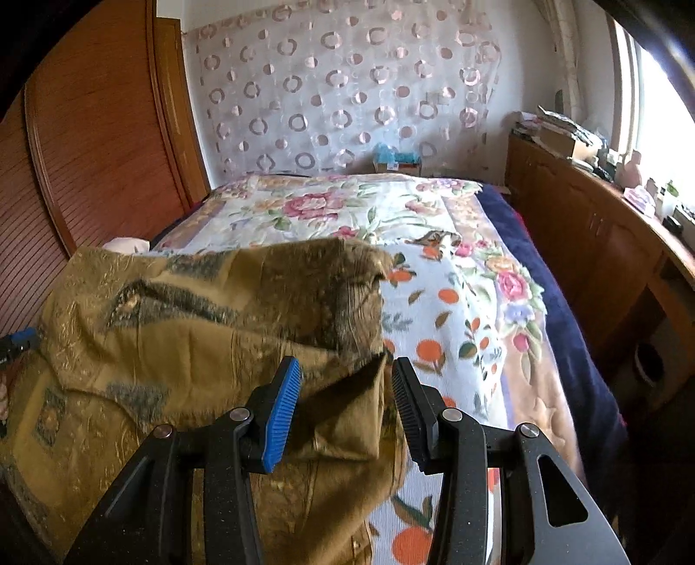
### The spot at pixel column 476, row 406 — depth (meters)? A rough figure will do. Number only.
0.18

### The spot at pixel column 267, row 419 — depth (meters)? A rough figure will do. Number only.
0.08

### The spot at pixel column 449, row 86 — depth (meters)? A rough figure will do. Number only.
1.30

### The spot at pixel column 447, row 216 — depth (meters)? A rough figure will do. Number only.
0.94

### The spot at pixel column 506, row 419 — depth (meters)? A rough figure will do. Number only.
0.39

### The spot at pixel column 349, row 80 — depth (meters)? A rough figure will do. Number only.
1.39

